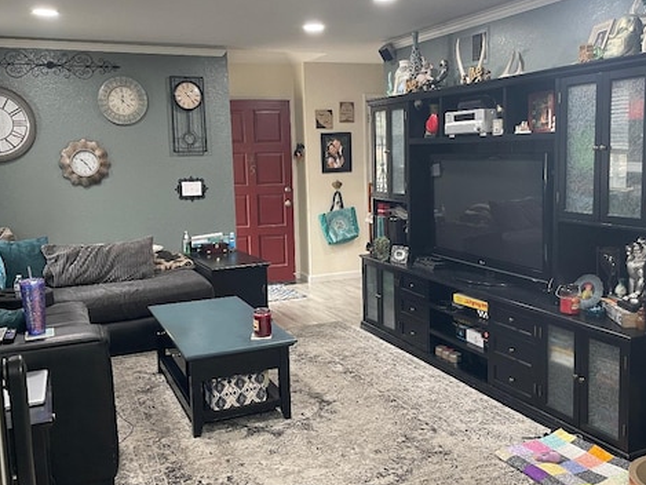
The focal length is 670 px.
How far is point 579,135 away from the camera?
338cm

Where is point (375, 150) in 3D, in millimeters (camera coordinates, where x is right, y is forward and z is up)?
(428, 5412, 747)

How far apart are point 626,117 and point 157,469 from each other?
2.78 meters

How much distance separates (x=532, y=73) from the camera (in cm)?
366

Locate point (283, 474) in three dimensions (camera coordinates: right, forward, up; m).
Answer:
(-0.19, 3.14, -1.08)

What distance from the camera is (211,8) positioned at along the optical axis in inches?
173

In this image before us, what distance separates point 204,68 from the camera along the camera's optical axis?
6.20 metres

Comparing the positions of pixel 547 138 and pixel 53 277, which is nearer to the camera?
pixel 547 138

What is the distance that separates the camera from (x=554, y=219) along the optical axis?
358cm

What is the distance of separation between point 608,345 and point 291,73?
530 centimetres

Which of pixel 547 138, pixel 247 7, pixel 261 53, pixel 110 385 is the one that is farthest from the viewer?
pixel 261 53

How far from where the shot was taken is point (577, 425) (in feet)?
11.0

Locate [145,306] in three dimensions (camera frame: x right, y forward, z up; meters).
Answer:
(-1.34, 5.10, -0.48)

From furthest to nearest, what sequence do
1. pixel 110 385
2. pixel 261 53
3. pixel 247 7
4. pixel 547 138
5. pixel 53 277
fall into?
pixel 261 53 → pixel 53 277 → pixel 247 7 → pixel 547 138 → pixel 110 385

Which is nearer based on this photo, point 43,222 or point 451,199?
point 451,199

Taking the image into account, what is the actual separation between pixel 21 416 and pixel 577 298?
2.83 meters

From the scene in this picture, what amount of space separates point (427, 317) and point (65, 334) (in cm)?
253

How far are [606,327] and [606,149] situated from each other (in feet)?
2.81

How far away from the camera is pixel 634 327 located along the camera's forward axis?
10.2ft

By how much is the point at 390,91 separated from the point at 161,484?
12.7ft

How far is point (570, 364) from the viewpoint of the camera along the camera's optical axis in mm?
3391

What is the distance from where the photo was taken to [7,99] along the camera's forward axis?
5600 mm
